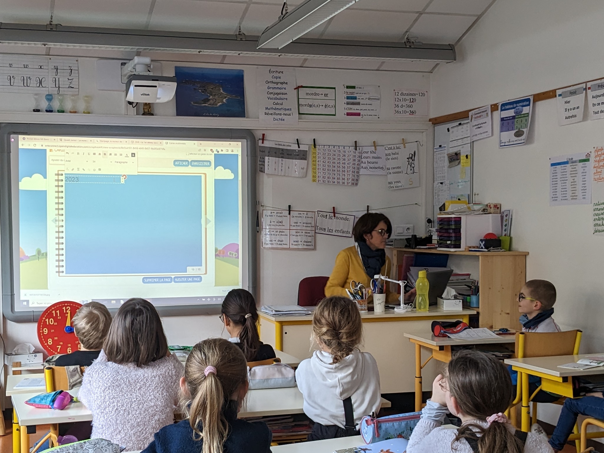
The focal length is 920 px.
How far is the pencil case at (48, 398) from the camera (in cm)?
352.8
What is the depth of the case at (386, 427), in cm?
302.1
